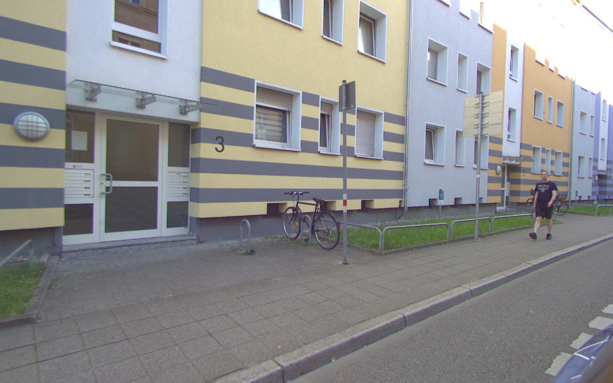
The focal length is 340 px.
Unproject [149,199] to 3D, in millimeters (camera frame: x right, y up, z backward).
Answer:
(-2892, -145, -6345)

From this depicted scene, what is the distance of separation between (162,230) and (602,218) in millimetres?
16878

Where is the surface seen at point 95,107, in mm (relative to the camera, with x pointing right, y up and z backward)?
(-3355, 1291, -5467)

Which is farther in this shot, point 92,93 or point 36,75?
point 92,93

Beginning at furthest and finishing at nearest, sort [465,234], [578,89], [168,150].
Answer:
[578,89], [465,234], [168,150]

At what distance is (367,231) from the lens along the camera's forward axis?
790 centimetres

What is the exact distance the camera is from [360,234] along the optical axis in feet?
24.9

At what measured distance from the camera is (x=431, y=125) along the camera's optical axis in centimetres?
1227

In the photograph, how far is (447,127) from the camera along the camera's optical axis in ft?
40.5

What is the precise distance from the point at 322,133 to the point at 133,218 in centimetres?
518

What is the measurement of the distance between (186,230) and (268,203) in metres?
1.93

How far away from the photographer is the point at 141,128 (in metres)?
7.50

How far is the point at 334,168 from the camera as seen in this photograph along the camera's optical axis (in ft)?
29.1

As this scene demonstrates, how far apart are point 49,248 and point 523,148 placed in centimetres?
1837

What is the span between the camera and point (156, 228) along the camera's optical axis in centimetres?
647

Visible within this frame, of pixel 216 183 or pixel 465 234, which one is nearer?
pixel 216 183

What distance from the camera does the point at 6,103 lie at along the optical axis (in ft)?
15.3

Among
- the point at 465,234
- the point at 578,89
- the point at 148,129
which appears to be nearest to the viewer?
the point at 148,129

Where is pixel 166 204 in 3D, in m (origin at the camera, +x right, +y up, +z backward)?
(-2.66, -0.24, -6.56)

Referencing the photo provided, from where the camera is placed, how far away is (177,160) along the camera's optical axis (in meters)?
6.69

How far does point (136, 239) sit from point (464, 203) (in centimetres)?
1184

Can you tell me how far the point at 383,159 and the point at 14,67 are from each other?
27.6 feet

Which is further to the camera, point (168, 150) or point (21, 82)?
point (168, 150)
